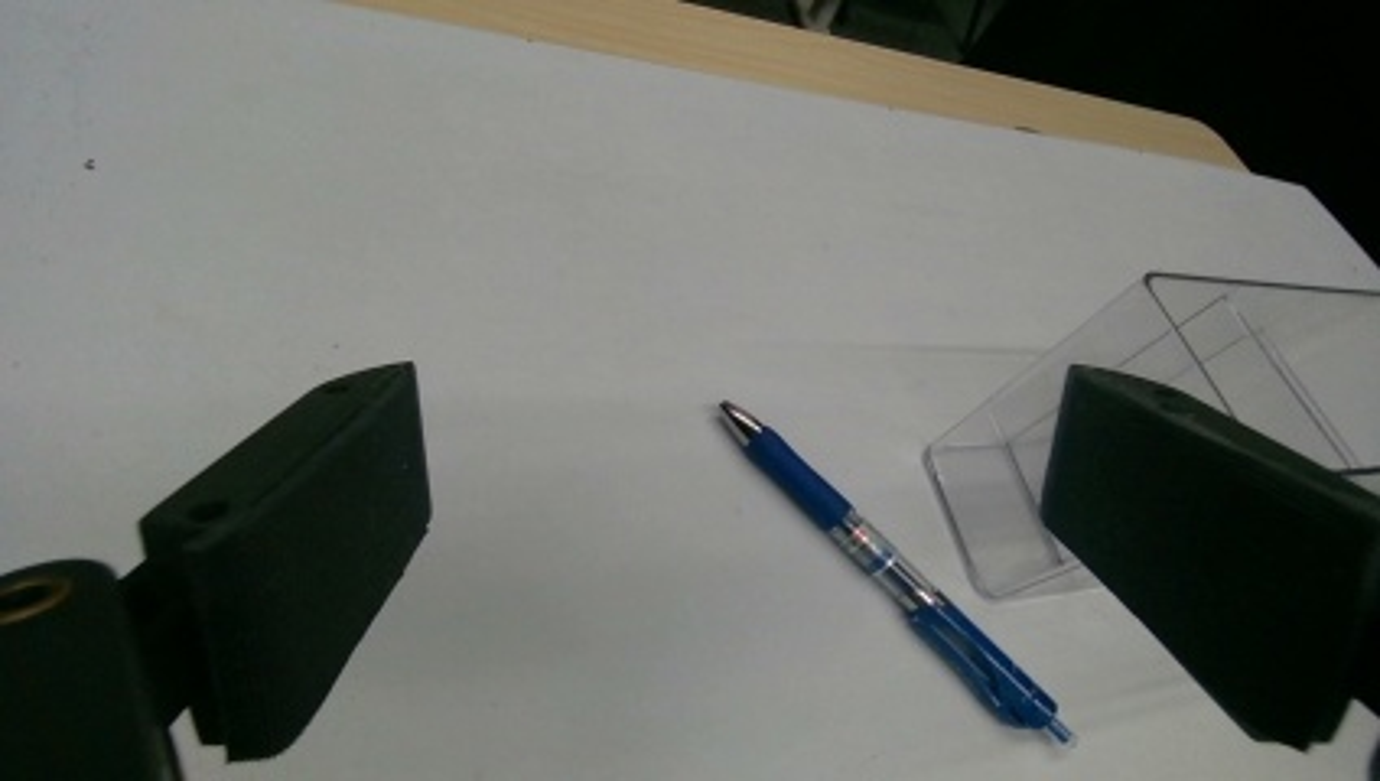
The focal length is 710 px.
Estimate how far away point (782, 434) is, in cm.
25.0
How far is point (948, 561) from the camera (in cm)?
24.6
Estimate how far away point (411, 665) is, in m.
0.174
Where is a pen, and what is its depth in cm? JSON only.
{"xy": [1004, 688], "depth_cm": 21.6}
